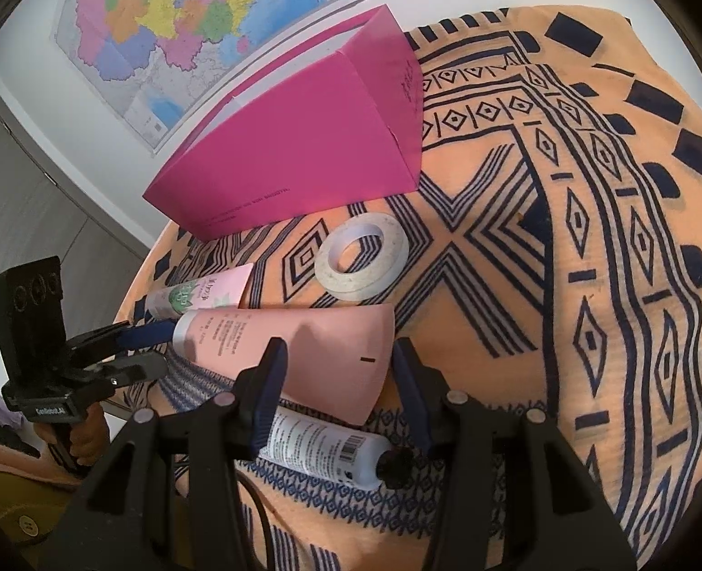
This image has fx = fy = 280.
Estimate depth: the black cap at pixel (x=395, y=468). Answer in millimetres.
89 millimetres
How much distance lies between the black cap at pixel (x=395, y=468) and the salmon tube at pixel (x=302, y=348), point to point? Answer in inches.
2.8 inches
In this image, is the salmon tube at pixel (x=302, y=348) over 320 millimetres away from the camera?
no
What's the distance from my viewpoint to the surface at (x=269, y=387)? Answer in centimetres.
8.5 centimetres
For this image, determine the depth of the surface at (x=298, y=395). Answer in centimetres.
12.7 centimetres
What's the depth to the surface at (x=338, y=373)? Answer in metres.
0.121 metres
